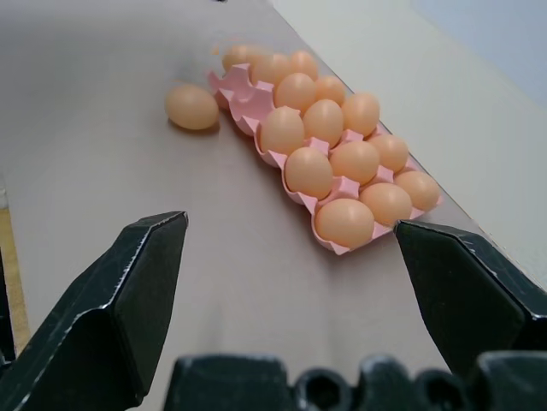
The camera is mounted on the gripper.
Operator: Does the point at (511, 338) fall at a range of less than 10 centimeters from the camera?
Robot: Yes.
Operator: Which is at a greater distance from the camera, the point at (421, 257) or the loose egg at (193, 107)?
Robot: The loose egg at (193, 107).
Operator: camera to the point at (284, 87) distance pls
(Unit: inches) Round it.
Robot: 13 inches.
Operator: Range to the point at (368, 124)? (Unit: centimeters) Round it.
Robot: 33 centimeters.
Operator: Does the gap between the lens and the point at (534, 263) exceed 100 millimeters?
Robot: Yes.
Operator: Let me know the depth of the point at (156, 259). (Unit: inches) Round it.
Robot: 3 inches.
